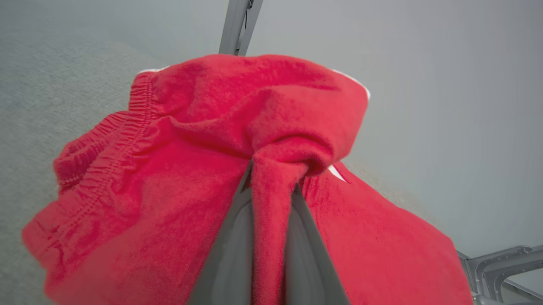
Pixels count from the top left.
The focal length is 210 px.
Query: Between the spot at (x=347, y=31) and the spot at (x=99, y=73), which is at greater depth? Reply in plain English.
Result: I'd go with the spot at (x=347, y=31).
Query: Checking: how far is the spot at (x=99, y=73) from the spot at (x=443, y=31)? Roughly is fine. Reply in plain English.
Result: Around 0.52 m, point to point.
Query: How much distance separates the camera from the spot at (x=313, y=50)? Roughly is fine. Reply in plain English.
Result: About 0.44 m.
Query: How far back from the lens is the spot at (x=292, y=10)? Roughly is fine. Reply in plain English.
Result: Around 0.40 m.
